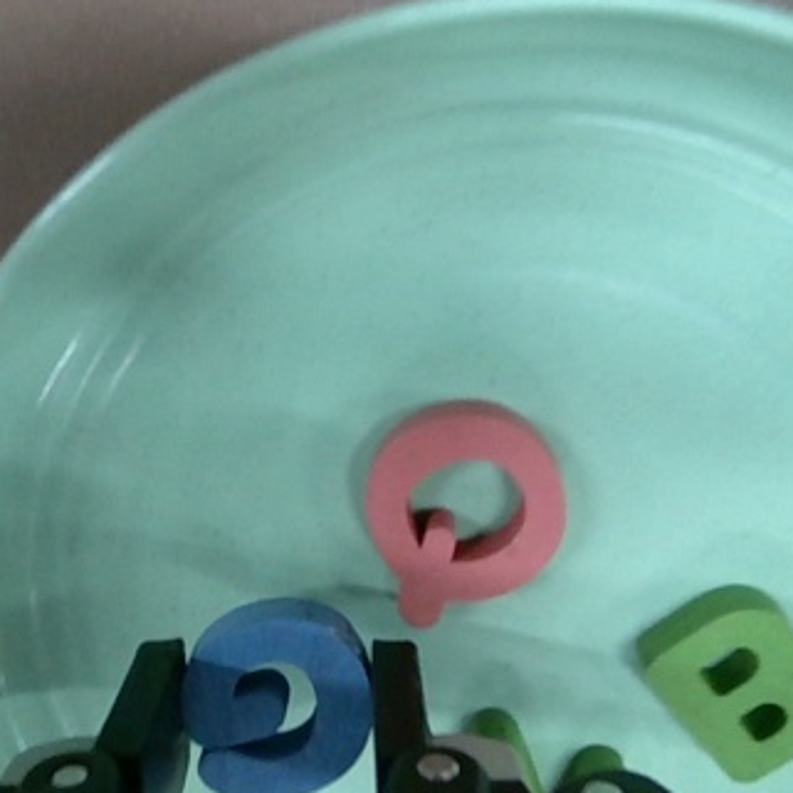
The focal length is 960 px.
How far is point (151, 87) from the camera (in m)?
0.150
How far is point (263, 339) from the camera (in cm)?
15.6
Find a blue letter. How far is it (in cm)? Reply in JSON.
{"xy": [322, 727], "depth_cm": 14.7}
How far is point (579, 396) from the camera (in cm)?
15.5
